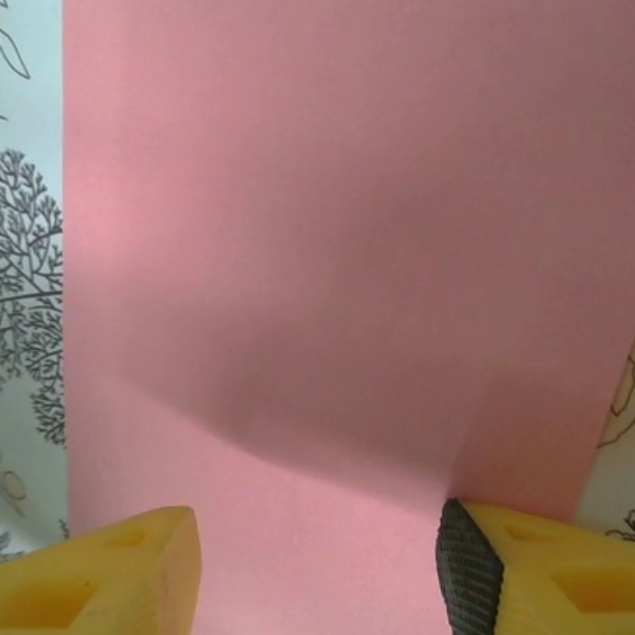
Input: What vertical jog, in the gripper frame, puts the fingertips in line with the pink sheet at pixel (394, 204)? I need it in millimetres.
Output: 48 millimetres up
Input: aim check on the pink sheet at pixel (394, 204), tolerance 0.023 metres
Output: no
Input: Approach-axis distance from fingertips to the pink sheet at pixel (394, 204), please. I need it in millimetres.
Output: 11 millimetres
